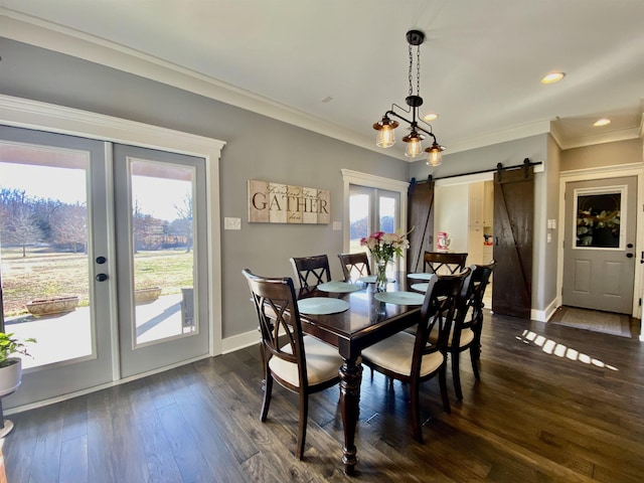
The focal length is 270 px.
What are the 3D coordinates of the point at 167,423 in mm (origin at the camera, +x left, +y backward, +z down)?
(1015, -1764, 1194)

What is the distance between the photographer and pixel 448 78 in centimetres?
259

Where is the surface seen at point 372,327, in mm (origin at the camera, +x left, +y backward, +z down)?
(-268, -1416, 454)

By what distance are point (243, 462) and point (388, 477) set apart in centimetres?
78

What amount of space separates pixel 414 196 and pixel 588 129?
2483 mm

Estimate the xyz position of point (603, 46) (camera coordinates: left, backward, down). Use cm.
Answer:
(-221, -211, -153)

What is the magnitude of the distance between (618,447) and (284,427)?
1.96 metres

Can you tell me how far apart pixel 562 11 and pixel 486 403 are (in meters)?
2.73

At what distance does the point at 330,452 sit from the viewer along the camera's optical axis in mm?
1522

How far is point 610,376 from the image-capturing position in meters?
2.29

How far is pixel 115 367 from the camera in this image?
7.24 ft

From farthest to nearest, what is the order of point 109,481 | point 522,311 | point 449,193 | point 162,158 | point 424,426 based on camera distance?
point 449,193 > point 522,311 > point 162,158 > point 424,426 > point 109,481

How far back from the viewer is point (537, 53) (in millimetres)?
2203

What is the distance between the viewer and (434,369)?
1.66 metres

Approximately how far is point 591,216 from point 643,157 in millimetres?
1013

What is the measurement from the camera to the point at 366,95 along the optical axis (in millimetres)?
2902

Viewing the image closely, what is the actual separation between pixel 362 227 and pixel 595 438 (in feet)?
10.8

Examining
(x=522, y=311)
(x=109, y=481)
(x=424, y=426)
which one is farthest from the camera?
(x=522, y=311)

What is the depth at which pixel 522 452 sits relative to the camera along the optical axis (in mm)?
1515

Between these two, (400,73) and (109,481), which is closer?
(109,481)

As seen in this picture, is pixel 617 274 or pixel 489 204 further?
pixel 489 204

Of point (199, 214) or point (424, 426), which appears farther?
point (199, 214)

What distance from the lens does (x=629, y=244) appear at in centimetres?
393
